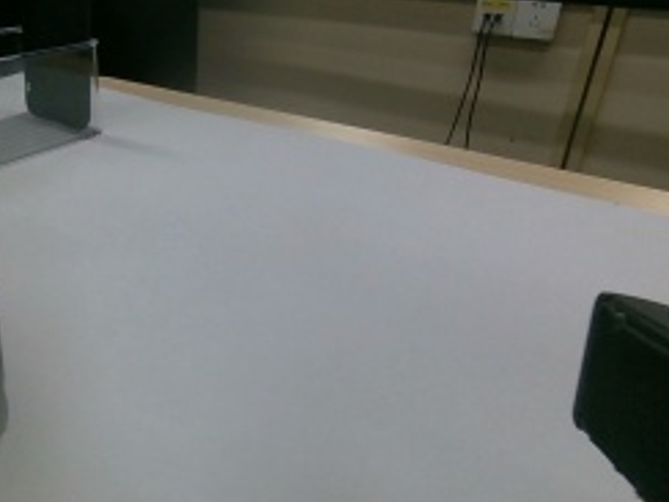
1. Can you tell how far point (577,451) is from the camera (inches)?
8.5 inches
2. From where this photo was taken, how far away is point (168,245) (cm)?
31.7 centimeters
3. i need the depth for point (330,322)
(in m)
0.268 meters
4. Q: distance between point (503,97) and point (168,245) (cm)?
134.0 centimeters
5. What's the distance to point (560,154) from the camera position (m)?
1.527 meters
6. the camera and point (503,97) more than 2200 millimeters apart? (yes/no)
no
